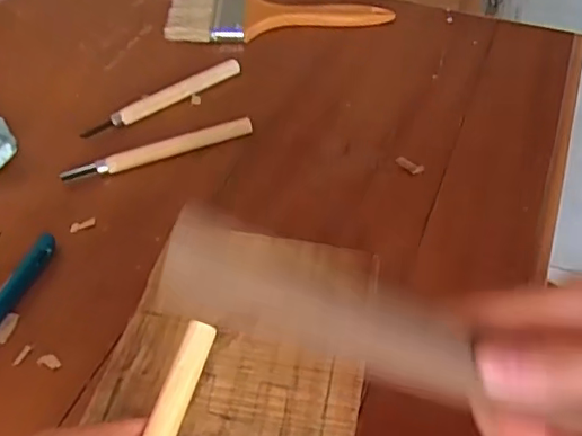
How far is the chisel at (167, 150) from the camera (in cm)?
42.7
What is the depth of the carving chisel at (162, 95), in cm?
46.9
